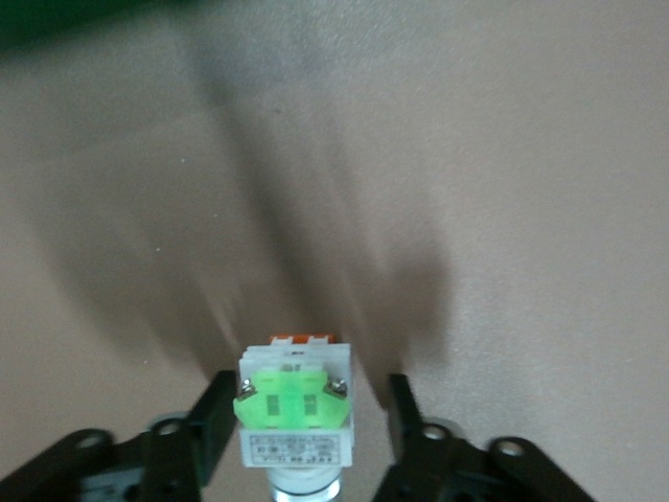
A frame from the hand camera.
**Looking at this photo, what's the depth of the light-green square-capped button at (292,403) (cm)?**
~12.9 centimetres.

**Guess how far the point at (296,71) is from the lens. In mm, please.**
~133 millimetres.

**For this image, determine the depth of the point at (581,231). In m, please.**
~0.140 metres.

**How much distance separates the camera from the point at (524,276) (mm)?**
~144 millimetres.

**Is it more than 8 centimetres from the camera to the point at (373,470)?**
Yes.

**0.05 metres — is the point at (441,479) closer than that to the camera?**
No.

